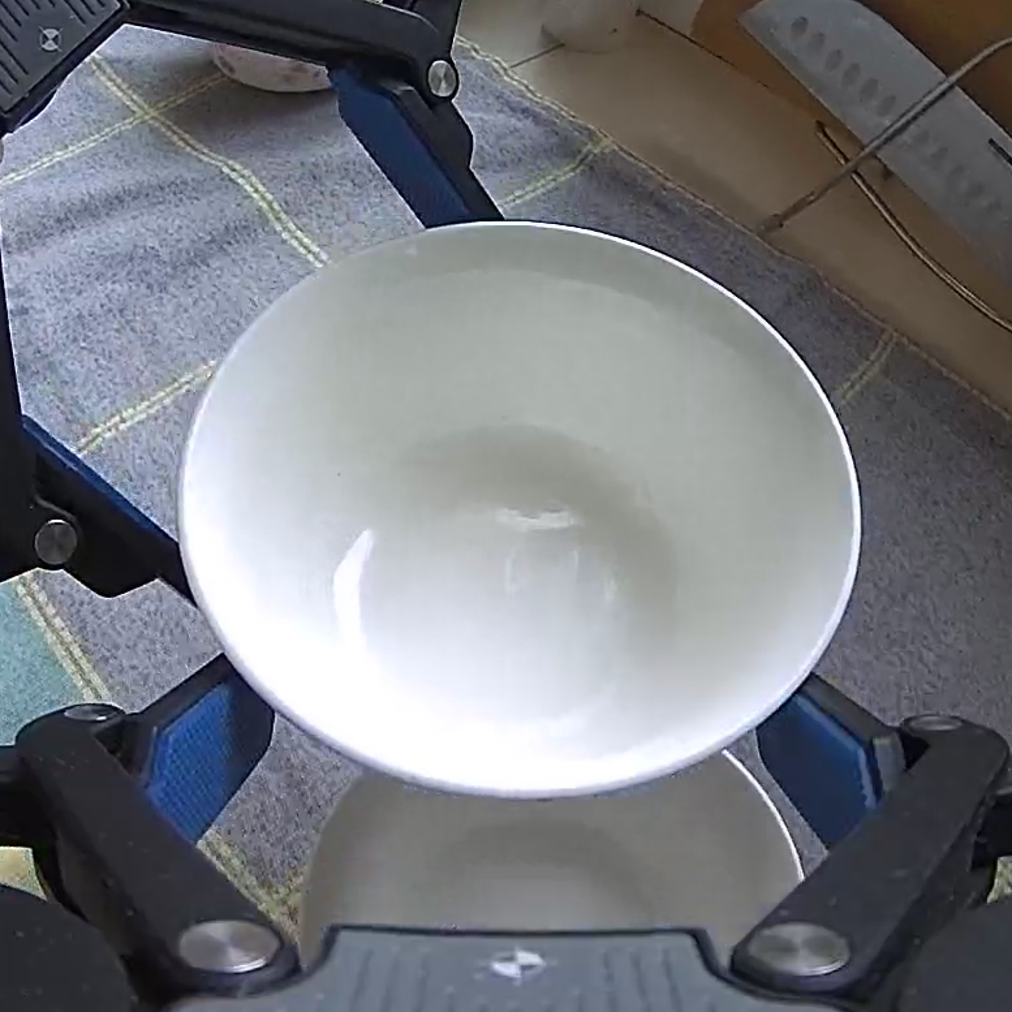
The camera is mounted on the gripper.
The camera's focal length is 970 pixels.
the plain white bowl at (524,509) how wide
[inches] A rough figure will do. 4 inches
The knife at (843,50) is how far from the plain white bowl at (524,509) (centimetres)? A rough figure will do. 28 centimetres
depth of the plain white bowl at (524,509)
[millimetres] 175 millimetres
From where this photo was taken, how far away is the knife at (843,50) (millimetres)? 352 millimetres
